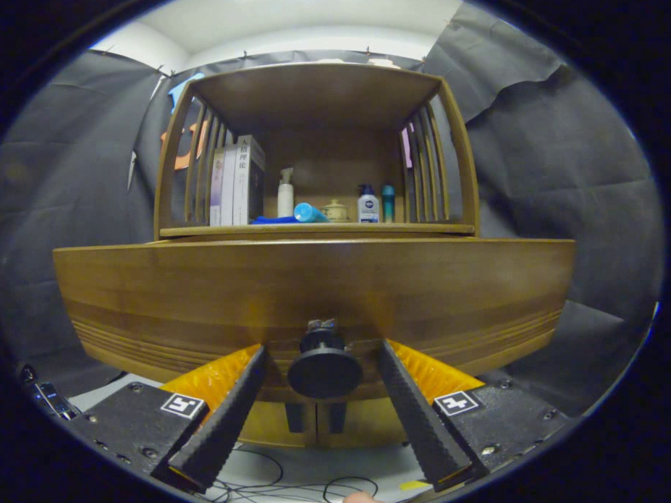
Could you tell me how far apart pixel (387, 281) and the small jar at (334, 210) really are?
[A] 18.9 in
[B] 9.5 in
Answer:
A
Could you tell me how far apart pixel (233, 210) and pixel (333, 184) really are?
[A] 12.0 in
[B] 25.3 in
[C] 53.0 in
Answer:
A
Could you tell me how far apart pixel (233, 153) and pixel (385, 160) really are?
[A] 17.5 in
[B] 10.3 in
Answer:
A
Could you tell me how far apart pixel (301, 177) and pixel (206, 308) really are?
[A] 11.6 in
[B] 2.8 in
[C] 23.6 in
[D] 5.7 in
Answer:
C
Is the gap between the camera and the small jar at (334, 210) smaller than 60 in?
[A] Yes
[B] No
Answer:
A
